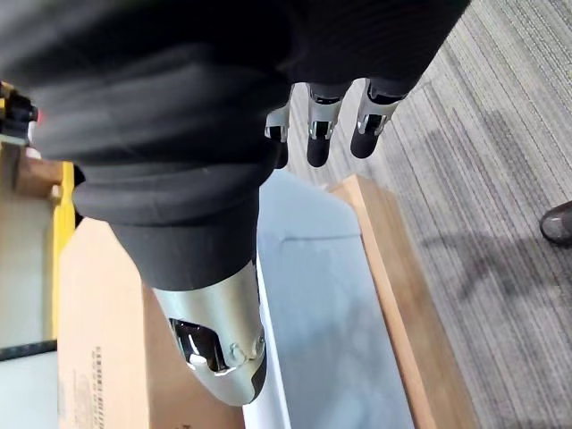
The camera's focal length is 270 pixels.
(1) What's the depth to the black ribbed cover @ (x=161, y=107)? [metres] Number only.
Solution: 0.045
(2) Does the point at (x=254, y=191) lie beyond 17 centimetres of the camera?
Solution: no
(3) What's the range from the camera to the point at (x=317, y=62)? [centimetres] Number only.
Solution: 7.0
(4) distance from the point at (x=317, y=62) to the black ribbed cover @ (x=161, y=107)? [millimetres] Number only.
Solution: 45
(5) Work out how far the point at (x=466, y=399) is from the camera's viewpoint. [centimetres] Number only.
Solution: 51.3
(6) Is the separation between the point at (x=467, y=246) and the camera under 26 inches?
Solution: yes
